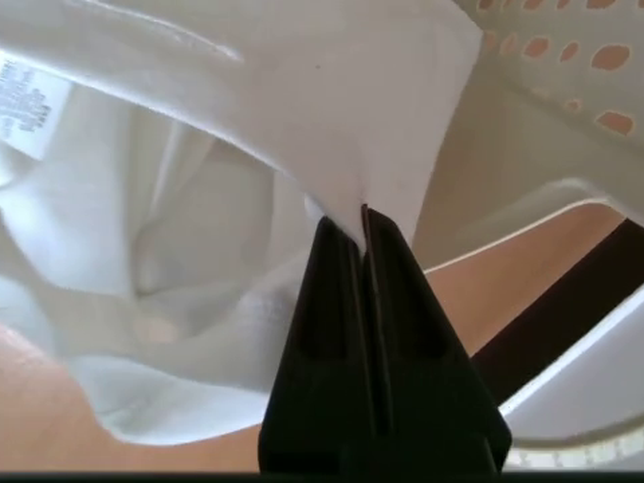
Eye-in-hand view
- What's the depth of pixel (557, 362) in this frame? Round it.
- 54 cm.
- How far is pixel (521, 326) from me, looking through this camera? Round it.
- 61 cm.
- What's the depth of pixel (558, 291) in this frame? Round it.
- 59 cm.
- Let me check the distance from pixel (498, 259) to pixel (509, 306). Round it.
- 9 cm.
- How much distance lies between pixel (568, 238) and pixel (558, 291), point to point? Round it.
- 8 cm.
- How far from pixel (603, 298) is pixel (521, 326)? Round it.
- 11 cm.
